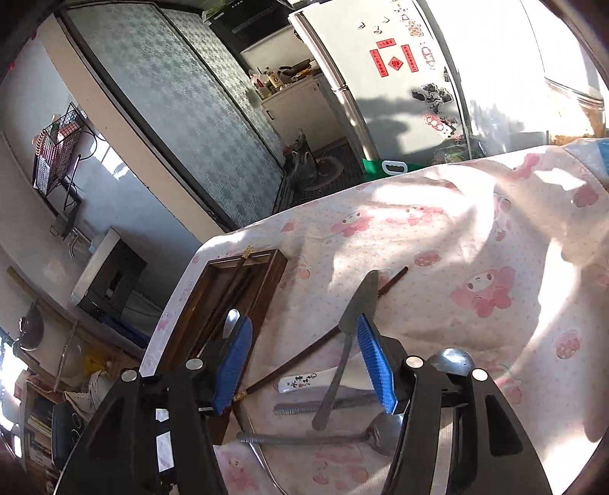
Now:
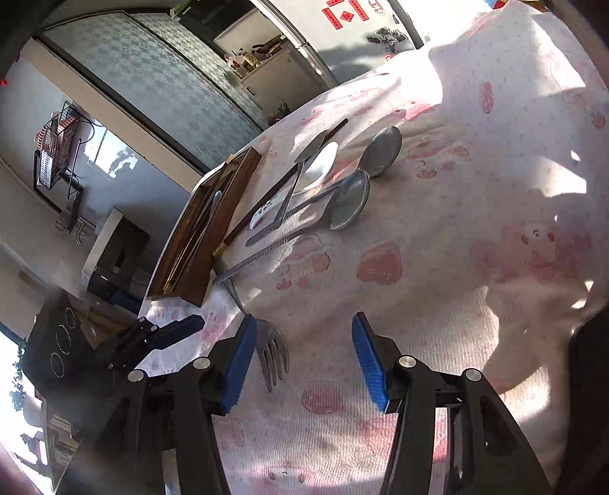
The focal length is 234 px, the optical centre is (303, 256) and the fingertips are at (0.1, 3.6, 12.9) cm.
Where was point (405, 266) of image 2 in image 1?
out of view
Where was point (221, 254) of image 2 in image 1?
[242, 400]
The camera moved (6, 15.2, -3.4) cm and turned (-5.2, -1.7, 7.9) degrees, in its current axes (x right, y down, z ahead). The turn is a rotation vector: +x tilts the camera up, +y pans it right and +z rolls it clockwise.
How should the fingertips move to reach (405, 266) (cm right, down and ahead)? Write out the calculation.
Same point in image 1: out of view, so can't triangulate
Depth by eye ≈ 12.6 cm
Right of the camera ≈ 5.9 cm
Down from the camera ≈ 0.5 cm
Offset = (right, down, depth) - fingertips = (5.9, 0.5, 12.6) - (0.1, 3.6, 12.9) = (5.8, -3.1, -0.3) cm
Would closing now pinch that exact spot? no
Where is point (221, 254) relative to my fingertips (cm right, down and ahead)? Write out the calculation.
Same point in image 1: (242, 400)
Lens distortion: too large to triangulate
Depth by eye ≈ 27.5 cm
Right of the camera ≈ -10.1 cm
Down from the camera ≈ -0.3 cm
Offset = (right, down, depth) - fingertips = (-10.1, -0.3, 27.5) - (0.1, 3.6, 12.9) = (-10.2, -3.9, 14.6) cm
Would closing now pinch that exact spot? no
